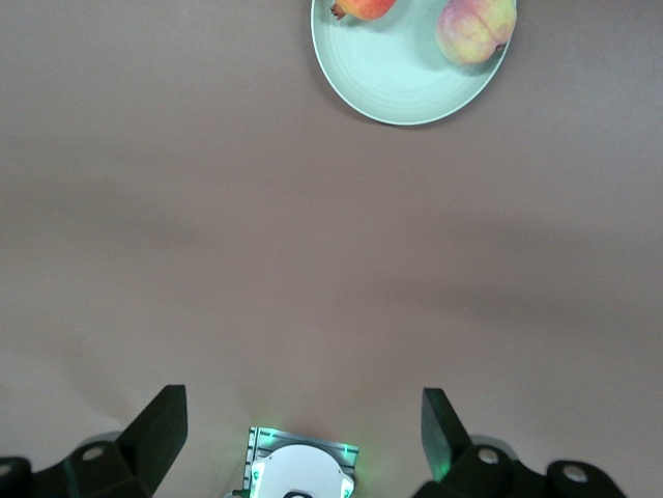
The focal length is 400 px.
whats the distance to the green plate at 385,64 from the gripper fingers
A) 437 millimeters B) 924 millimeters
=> A
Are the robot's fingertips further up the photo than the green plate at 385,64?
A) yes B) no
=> B
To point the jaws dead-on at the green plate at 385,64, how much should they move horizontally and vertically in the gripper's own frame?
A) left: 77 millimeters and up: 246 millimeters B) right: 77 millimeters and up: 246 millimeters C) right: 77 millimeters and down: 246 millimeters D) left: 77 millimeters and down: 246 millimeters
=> B
